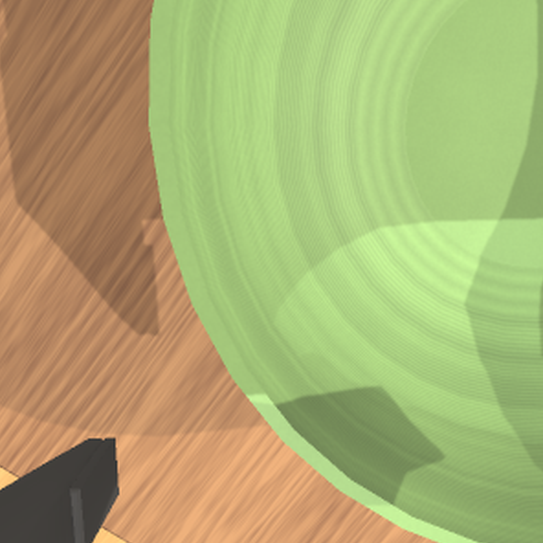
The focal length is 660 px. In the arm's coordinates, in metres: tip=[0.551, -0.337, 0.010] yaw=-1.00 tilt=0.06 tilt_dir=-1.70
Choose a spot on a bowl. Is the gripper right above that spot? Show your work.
Bowl: at (496, 155)
Going straight down, the gripper lands at: (348, 461)
Error right in the image ≈ 0.040 m
Error up in the image ≈ 0.058 m
Image right, in the arm's axes = (cos(yaw), sin(yaw)) = (cos(-1.00), sin(-1.00)) = (0.540, -0.841)
Image up, in the arm's axes = (-sin(yaw), cos(yaw)) = (0.841, 0.540)
Move = error right · image right + error up · image up = 0.040 · (0.540, -0.841) + 0.058 · (0.841, 0.540) = (0.070, -0.002) m
New position = tip + move = (0.551, -0.337) + (0.070, -0.002) = (0.621, -0.339) m
Length of the move = √(0.070² + (-0.002)²) = 0.070 m
Lined up (within 0.02 m)? 0.070 ≥ 0.02, so no
